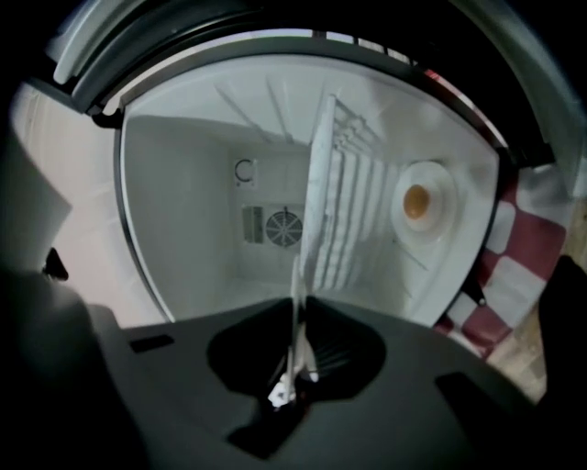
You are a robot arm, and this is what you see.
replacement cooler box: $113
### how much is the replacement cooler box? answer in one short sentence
the replacement cooler box is $113.

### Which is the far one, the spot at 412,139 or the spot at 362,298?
spot at 362,298

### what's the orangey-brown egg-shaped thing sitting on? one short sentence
it's sitting on a round white dish.

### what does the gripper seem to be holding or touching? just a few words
looks like a thin white slatted panel

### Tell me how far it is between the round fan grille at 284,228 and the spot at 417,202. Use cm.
25.4

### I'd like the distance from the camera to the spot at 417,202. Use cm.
18.1

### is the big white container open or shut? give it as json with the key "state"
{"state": "open"}

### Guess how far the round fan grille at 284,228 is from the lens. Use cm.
29.4

